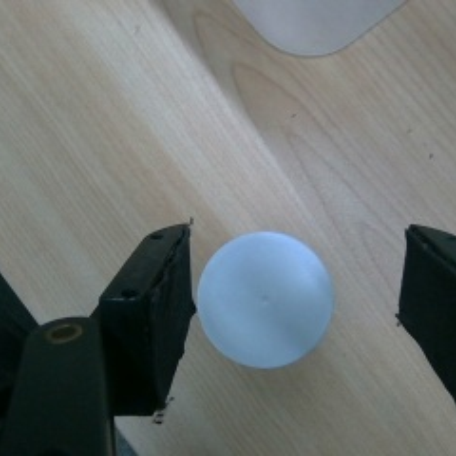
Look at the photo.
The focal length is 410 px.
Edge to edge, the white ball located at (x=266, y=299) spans 4.0 cm.
